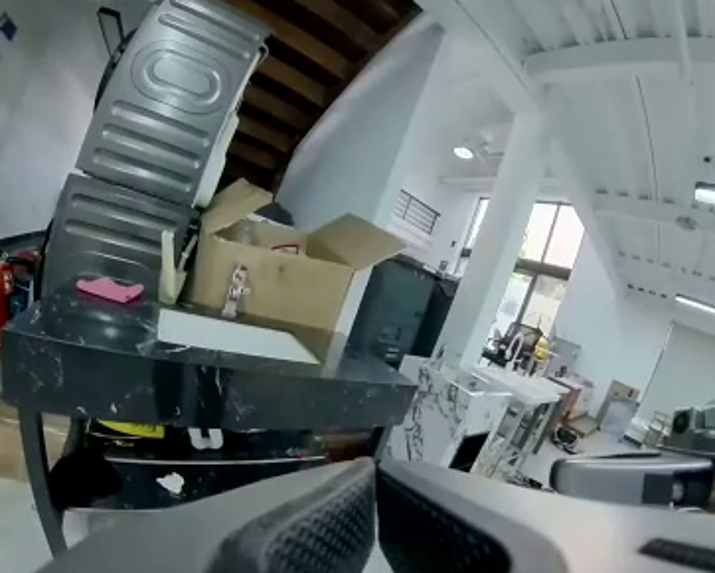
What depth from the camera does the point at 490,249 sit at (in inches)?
71.91

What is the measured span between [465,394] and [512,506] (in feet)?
4.058

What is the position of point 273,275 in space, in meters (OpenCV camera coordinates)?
(-0.295, -0.041, 1.033)

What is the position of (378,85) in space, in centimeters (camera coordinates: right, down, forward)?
(13.1, -135.7, 183.0)

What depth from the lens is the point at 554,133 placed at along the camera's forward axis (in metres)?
1.998

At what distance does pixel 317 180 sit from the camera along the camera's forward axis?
215.4 cm

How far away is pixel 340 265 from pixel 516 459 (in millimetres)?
2273

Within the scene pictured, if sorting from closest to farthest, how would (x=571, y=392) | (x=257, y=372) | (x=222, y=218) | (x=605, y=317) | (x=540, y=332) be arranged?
(x=257, y=372)
(x=222, y=218)
(x=571, y=392)
(x=540, y=332)
(x=605, y=317)

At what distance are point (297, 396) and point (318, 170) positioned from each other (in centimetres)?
189.6

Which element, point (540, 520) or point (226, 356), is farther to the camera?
point (226, 356)

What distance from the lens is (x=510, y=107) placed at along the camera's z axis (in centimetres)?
185.6

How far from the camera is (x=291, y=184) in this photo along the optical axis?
2.599 m

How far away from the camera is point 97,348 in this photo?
410mm

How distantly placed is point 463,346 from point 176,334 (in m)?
1.627

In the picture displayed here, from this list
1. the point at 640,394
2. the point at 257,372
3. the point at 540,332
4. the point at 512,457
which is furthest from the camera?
the point at 640,394

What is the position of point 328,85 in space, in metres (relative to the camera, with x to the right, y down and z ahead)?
(-0.216, -1.490, 2.013)

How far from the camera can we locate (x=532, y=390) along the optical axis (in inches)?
70.86

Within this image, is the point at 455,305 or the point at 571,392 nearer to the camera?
the point at 455,305

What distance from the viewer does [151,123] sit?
904 mm

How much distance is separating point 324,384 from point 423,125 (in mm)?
1430

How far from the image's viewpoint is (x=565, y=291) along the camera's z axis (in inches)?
213.41

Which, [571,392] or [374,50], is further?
[571,392]

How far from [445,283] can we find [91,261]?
78.79 inches
